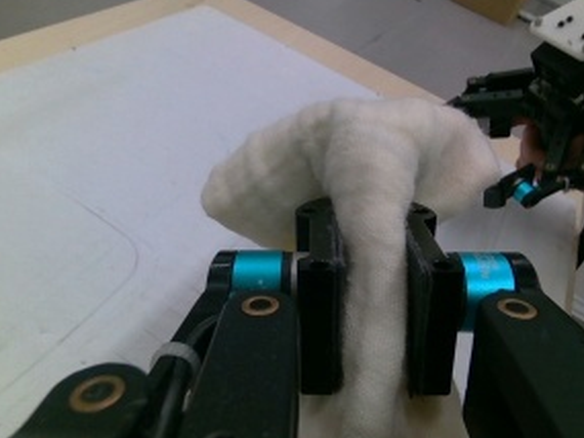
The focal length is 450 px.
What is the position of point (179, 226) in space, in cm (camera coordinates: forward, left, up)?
(32.0, 7.9, -0.5)

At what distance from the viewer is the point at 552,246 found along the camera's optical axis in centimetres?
39.8

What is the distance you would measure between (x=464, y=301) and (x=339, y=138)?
4.7cm

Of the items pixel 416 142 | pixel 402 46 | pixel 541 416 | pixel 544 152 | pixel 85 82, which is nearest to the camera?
pixel 541 416

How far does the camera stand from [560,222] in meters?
0.42

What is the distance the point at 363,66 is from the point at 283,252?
1.701ft

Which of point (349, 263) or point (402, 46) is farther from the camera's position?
point (402, 46)

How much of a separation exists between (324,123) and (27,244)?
250mm

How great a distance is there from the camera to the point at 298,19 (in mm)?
2034

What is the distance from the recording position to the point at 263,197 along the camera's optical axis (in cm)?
13.3

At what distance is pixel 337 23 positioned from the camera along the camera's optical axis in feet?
6.92

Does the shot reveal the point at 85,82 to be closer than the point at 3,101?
No

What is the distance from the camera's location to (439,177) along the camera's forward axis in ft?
0.41

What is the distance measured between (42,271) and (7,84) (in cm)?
19.6

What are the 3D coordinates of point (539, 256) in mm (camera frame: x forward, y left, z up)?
(384, -222, -34)

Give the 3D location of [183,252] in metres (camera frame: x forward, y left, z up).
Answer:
(0.306, 0.073, -0.023)

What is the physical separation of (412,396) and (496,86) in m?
0.34

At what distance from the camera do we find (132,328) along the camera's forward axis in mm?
263

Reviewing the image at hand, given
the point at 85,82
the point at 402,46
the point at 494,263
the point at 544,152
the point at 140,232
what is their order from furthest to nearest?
the point at 402,46 > the point at 85,82 > the point at 544,152 > the point at 140,232 > the point at 494,263

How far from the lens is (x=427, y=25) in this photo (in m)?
2.36

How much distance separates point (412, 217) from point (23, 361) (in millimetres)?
232

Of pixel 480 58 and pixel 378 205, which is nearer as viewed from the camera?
pixel 378 205

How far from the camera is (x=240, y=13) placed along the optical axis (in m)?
0.58
